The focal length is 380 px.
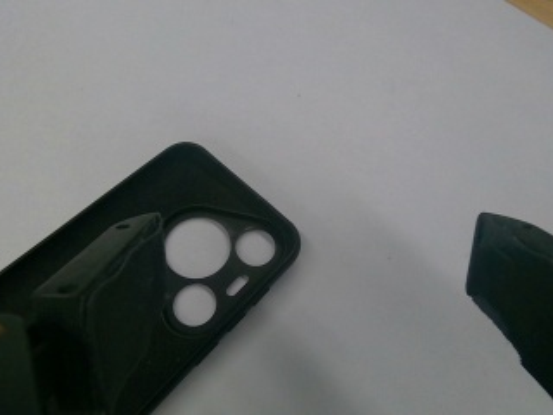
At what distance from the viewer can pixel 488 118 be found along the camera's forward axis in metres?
0.222

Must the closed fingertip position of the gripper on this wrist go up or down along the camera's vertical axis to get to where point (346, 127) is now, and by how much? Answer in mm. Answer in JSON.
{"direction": "up", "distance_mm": 51}

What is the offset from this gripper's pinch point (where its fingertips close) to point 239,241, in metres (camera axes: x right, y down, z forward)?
(-0.027, 0.009, 0.059)

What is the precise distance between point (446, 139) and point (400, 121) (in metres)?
0.028

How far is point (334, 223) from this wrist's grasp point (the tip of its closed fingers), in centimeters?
7.0

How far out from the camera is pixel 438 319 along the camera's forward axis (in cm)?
16.5

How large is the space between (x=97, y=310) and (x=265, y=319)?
3.98 inches

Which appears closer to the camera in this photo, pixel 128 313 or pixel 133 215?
pixel 128 313

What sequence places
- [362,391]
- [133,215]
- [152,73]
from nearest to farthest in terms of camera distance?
[362,391] → [133,215] → [152,73]

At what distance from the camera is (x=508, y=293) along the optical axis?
0.080 meters

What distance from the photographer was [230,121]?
200 millimetres

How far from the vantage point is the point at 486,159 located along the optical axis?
0.208 meters

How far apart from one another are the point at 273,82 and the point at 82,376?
0.613ft

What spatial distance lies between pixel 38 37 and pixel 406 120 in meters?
0.214

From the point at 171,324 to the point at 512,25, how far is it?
0.300 meters

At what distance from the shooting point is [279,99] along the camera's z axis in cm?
21.1

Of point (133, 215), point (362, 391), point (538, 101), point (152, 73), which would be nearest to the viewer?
point (362, 391)

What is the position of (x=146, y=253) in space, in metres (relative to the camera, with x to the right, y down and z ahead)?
(-0.029, 0.010, 0.083)

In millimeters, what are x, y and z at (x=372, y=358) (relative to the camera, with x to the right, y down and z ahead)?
(40, 63, 155)

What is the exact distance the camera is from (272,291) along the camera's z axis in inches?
6.41

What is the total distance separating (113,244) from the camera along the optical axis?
78mm

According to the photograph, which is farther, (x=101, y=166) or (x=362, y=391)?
(x=101, y=166)

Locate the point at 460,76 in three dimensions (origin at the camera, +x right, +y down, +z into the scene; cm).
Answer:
(11.7, -8.3, 23.6)

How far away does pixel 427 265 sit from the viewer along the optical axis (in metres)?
0.176

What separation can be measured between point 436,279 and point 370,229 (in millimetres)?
38

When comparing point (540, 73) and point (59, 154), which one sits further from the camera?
point (540, 73)

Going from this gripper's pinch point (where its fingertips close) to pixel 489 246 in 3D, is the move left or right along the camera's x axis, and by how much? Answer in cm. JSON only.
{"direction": "right", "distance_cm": 3.9}
